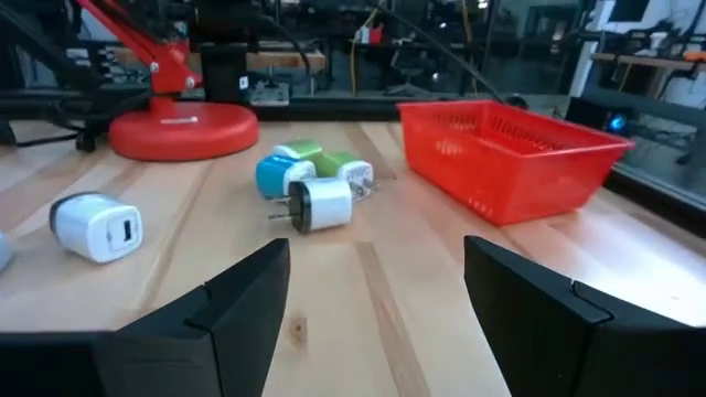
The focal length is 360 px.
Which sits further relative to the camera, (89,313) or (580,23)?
(580,23)

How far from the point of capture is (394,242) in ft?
0.74

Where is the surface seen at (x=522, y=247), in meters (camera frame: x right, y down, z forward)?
(0.109, 0.033, 0.226)

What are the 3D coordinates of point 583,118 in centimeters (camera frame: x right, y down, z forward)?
(185.8, -61.9, 285.1)

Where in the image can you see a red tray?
(507, 143)

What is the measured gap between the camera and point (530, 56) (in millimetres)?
4338

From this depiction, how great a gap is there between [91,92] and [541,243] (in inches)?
18.57

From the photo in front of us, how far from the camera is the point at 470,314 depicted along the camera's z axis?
171 mm

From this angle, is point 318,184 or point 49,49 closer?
point 318,184

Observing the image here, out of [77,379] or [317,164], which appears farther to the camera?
[317,164]

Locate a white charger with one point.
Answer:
[98, 225]

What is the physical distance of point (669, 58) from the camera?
2467 mm

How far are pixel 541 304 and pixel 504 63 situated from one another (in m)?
5.09

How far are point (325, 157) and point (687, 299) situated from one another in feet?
0.77

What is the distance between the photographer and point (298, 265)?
201 millimetres

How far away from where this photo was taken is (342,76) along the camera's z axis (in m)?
4.59

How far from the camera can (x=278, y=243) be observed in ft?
0.33

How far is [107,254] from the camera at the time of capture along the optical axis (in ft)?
0.62

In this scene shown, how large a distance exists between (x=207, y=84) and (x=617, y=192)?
17.82 inches
